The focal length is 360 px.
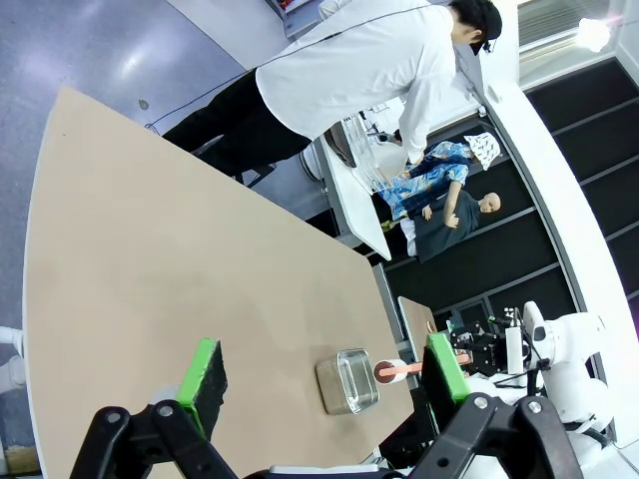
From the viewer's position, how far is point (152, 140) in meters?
0.496

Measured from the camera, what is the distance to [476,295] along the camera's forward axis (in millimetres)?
3129

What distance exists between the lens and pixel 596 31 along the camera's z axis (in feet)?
6.890

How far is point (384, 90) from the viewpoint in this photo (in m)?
1.074

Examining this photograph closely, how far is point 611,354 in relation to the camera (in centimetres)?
222.0

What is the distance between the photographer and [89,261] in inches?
12.97

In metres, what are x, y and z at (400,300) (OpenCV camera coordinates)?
(0.490, 0.333, 2.114)

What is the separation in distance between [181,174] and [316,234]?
48.9 centimetres

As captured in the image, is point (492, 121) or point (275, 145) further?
point (492, 121)

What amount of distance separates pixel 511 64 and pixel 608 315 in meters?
2.453

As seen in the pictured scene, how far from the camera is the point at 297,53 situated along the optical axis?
3.389 feet

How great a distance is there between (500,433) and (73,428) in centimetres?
32.6

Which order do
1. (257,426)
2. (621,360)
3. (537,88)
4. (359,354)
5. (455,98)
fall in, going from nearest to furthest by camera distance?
(257,426)
(359,354)
(621,360)
(537,88)
(455,98)

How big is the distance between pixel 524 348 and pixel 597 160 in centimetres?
311.1

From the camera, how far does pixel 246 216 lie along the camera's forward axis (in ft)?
2.207

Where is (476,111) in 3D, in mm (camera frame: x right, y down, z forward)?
(1577, -1338, 3224)

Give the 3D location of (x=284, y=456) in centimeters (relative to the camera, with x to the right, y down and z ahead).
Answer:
(-5.2, 31.5, 47.7)

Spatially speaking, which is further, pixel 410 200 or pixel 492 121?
pixel 492 121

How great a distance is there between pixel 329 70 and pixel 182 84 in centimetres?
162.2

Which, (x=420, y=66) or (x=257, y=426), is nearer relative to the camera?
(x=257, y=426)

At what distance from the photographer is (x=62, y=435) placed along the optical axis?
225 millimetres

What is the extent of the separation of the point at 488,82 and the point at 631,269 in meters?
2.182

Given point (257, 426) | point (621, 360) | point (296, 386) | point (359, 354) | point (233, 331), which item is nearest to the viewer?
point (257, 426)
